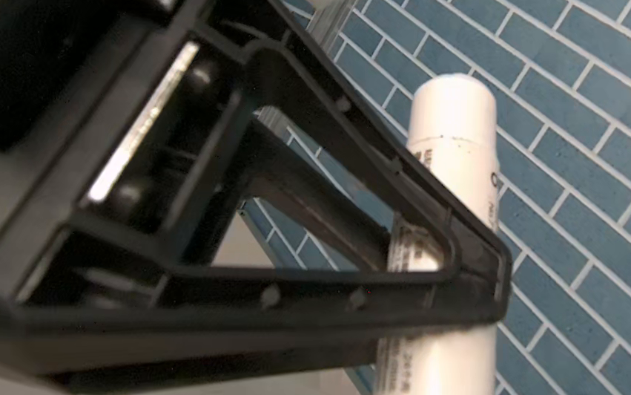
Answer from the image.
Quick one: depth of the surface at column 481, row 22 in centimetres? About 59.3 centimetres
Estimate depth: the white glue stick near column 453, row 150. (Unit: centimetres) About 11.2 centimetres
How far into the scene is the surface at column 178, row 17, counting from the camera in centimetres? About 8.6 centimetres
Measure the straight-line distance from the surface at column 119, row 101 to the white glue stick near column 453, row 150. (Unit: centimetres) About 6.7 centimetres
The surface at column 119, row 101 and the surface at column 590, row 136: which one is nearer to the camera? The surface at column 119, row 101
